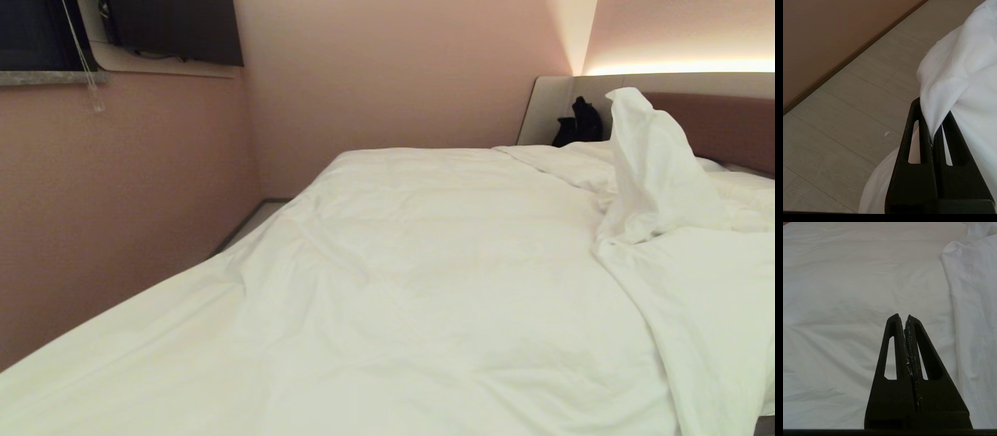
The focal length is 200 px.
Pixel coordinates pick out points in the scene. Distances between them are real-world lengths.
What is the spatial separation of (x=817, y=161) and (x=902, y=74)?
2.249ft

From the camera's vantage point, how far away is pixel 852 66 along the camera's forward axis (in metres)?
1.248

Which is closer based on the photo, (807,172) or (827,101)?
(807,172)

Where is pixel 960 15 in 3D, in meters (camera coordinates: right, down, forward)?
(0.649, -0.842, 1.814)

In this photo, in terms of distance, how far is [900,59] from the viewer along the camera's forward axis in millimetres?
1335

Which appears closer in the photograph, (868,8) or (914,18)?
(868,8)

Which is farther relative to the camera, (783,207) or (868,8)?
(868,8)

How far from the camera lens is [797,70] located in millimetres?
939

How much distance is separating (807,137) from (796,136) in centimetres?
4.8

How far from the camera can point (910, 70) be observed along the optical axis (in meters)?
1.278

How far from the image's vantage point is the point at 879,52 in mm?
1354

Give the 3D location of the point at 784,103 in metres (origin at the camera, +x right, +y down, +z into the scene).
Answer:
(-0.476, -0.014, 0.972)

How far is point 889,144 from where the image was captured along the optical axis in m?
0.953

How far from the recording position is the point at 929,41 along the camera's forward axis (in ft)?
4.925

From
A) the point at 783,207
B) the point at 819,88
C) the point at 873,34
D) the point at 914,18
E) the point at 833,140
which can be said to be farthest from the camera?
the point at 914,18

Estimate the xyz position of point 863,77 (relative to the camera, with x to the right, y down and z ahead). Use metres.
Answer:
(-0.149, -0.167, 1.197)

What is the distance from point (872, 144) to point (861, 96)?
0.289m

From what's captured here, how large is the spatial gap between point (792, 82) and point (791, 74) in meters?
0.047

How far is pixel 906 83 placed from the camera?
1.205m

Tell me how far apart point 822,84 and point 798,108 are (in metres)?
0.179

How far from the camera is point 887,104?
1.096 metres

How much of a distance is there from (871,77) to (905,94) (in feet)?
0.740

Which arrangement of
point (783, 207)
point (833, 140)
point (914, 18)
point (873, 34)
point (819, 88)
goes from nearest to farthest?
point (783, 207), point (833, 140), point (819, 88), point (873, 34), point (914, 18)
